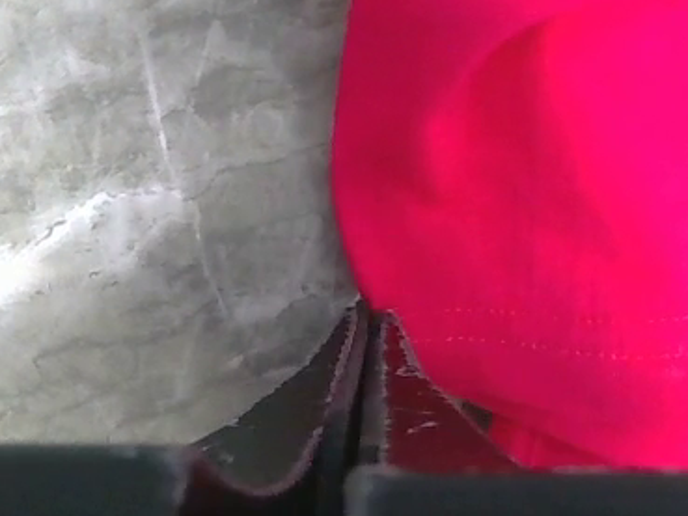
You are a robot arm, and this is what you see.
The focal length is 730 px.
**what's the real distance the crimson-pink t-shirt at (683, 103) to the grey marbled table at (68, 69)
Give it in centimeters.**
10.9 cm

**Measure how far point (470, 135) and point (440, 146) are from each other. Give it in centimeters.**
0.6 cm

**Straight-line distance, point (47, 440) to point (385, 367)? Give it in centimeters.**
6.7 cm

